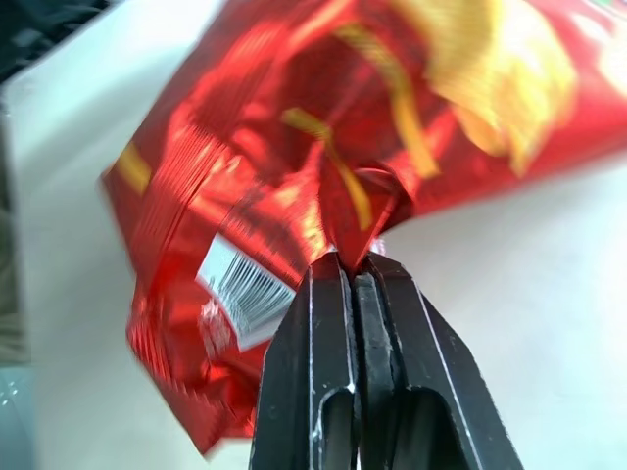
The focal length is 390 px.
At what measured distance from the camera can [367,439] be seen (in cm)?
6.1

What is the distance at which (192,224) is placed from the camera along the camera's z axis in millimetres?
124

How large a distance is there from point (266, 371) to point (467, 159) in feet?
0.206

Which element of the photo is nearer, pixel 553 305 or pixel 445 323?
pixel 445 323

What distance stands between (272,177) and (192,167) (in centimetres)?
2.8

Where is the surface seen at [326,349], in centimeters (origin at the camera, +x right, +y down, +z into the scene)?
(0.3, 1.8, 6.1)

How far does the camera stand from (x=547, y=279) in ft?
0.428

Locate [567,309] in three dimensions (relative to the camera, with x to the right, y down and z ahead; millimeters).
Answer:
(84, 25, 125)

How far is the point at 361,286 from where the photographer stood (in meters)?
0.076

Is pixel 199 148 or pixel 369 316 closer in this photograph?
pixel 369 316

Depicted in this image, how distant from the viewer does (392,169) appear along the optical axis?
0.090m

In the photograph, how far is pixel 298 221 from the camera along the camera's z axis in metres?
0.111

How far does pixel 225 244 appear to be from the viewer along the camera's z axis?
12.0 centimetres

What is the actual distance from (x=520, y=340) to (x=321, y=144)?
0.090 metres

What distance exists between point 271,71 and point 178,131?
0.037 meters

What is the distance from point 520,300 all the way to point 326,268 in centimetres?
8.4

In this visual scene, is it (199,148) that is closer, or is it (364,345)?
(364,345)

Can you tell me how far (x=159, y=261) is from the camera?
0.128 meters

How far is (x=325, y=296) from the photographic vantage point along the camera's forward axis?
0.234 ft

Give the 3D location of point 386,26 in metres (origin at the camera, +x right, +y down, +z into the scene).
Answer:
(0.020, -0.052, 0.097)

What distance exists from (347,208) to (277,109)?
0.147 feet
